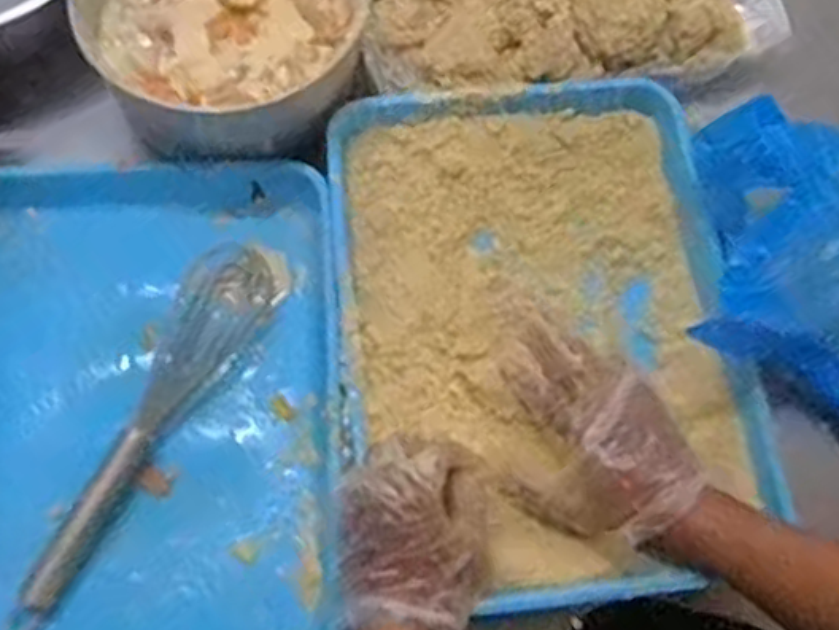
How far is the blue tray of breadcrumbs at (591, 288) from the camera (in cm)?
75.8
